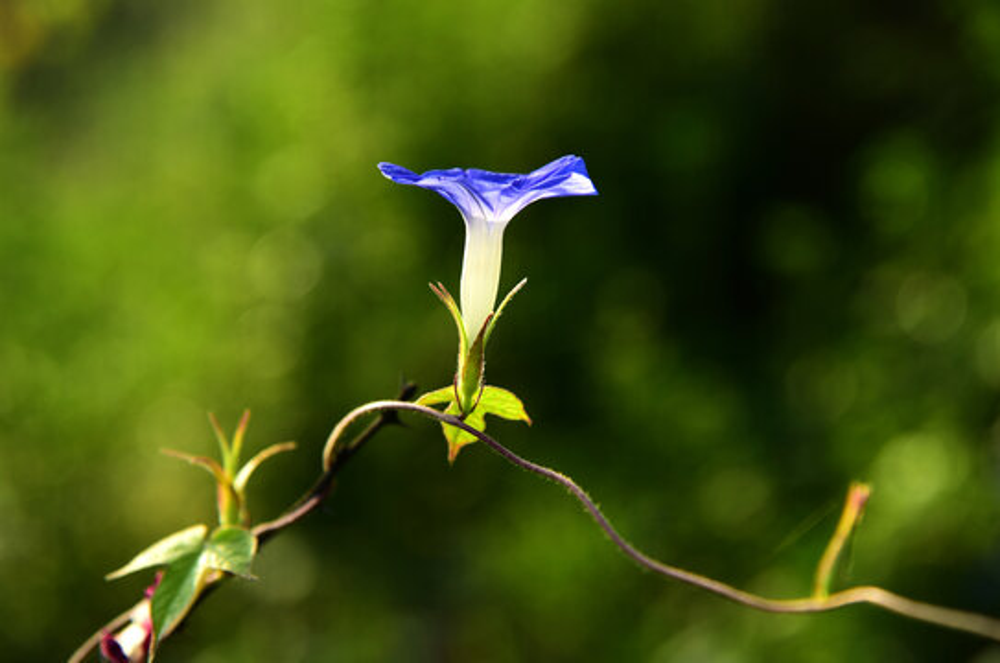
Question: What's the range from the camera to the green leaf at pixel (x=164, y=551), in cm?
Answer: roughly 24.2 cm

